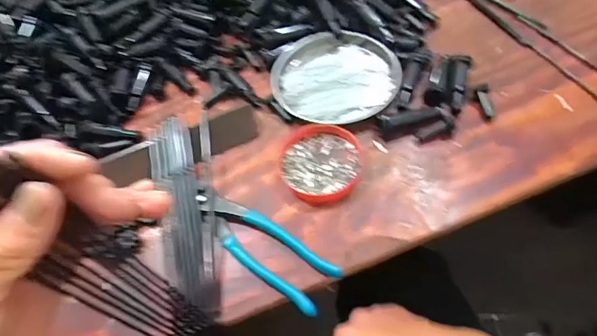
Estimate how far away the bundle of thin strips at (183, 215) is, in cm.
37.5
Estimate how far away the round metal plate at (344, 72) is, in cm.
43.1
